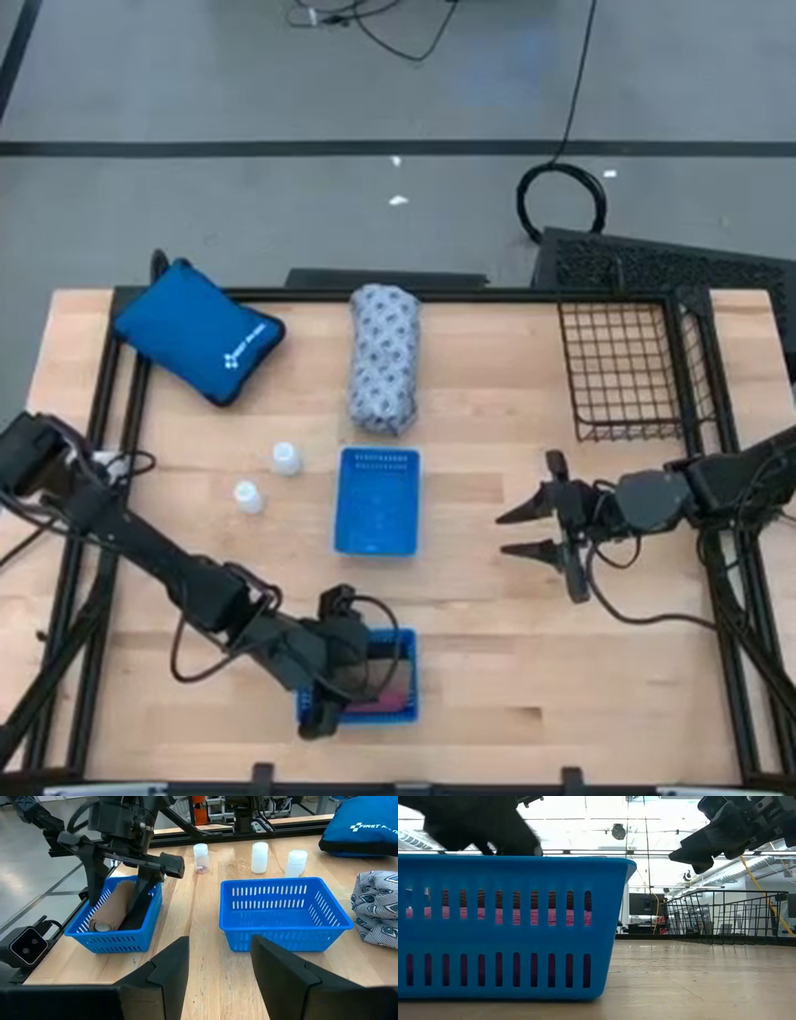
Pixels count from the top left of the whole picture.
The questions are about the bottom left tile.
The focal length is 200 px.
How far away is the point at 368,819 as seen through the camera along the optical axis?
41.6 cm

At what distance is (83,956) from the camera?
31.1 cm

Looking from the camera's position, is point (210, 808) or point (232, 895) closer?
point (232, 895)

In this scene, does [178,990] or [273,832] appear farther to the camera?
[273,832]

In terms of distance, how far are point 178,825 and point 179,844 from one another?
5.6cm

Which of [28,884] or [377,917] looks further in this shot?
[28,884]

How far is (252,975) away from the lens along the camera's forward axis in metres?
0.254

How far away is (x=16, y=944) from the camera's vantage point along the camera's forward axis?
0.915 feet

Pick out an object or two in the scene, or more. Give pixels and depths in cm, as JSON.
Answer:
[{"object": "small blue tray", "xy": [93, 934], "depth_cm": 26.9}]

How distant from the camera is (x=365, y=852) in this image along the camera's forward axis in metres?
0.416

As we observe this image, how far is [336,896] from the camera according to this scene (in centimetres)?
35.5

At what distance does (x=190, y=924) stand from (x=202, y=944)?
52 mm

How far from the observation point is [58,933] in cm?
36.0

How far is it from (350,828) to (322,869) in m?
0.100

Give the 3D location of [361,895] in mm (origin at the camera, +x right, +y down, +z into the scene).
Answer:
(222, -19, 274)

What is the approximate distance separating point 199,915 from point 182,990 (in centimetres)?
27.1

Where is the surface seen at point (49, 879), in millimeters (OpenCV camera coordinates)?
(-1797, -358, 2421)

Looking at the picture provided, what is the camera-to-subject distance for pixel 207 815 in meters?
2.514
